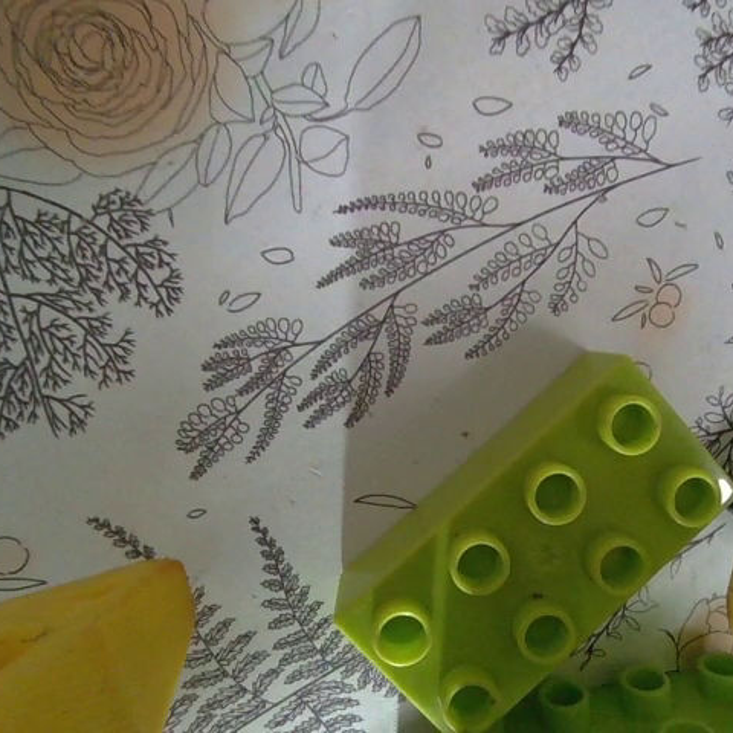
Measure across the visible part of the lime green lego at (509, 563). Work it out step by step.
True size ~ 6.2 cm
Opposite edges: (388, 675), (674, 411)
Apparent size = sqrt((674 - 388)**2 + (675 - 411)**2) = 389 px
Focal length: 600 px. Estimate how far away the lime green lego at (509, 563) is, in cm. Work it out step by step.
Distance = focal length * true size / apparent size = 600 * 6.2 / 389 = 9.6 cm
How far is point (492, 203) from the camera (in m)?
0.110
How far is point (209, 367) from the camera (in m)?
0.107
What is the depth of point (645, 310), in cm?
11.5
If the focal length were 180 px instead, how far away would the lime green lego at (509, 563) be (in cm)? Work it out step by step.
Distance = focal length * true size / apparent size = 180 * 6.2 / 389 = 2.9 cm
